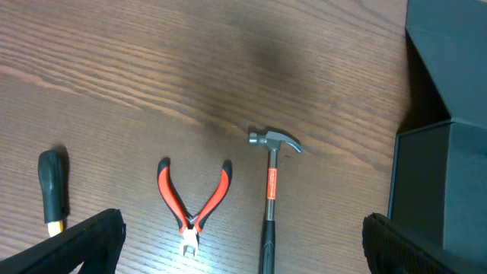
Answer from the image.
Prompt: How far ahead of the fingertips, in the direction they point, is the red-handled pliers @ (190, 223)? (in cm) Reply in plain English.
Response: 13.5 cm in the pointing direction.

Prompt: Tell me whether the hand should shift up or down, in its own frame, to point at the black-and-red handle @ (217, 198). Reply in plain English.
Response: For pointing at the black-and-red handle @ (217, 198), the required vertical shift in the gripper frame is down.

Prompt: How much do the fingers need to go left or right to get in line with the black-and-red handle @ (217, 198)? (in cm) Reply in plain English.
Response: It's 3.1 cm to the left.

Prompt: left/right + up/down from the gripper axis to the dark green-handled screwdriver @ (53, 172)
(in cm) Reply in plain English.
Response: The gripper should go 20.5 cm to the left and 7.6 cm down.

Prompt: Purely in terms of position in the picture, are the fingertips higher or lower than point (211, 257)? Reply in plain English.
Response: The fingertips are higher in the picture.

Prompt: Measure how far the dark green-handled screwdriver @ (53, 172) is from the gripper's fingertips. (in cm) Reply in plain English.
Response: Roughly 26.3 cm.

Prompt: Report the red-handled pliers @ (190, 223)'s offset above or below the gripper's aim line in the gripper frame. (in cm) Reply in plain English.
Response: The TCP, moving up or down in the gripper frame to center on the red-handled pliers @ (190, 223), needs to go 13.6 cm down.

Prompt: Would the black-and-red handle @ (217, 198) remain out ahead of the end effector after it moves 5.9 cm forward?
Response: Yes.

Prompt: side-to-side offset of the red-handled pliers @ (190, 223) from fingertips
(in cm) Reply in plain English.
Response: I'd say 6.1 cm to the left.

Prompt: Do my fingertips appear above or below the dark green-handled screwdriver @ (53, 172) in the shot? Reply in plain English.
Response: In the shot, the fingertips are below the dark green-handled screwdriver @ (53, 172).

